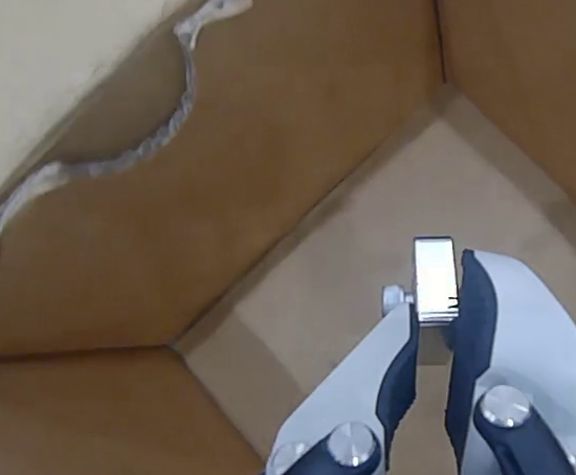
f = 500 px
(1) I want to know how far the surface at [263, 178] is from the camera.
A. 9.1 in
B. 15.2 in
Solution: A.
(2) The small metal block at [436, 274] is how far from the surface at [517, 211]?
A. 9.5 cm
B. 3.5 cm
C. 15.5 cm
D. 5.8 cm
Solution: C.
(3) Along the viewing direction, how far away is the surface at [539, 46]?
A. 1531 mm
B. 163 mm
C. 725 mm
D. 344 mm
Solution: B.
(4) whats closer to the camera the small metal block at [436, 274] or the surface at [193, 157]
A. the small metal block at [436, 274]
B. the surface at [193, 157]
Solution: A.
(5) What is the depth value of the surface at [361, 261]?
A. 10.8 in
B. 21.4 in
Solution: A.
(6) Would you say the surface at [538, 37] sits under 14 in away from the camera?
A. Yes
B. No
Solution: A.
